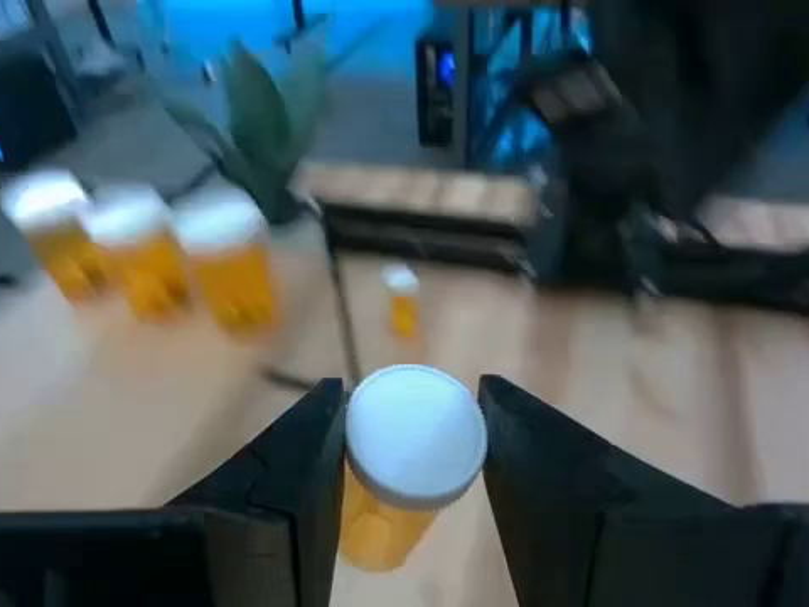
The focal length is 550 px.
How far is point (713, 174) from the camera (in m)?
0.206
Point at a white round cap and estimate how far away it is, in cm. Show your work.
Position in the image: (42, 196)
Edge pixels: (4, 211), (81, 186)
Size in pixels = sqrt((81 - 4)**2 + (211 - 186)**2) = 81 px
Actual size ~ 4.6 cm
Distance from the camera = focal length * actual size / size in pixels = 550 * 4.6 / 81 = 31.2 cm
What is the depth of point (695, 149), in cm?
20.8
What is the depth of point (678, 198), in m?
0.212
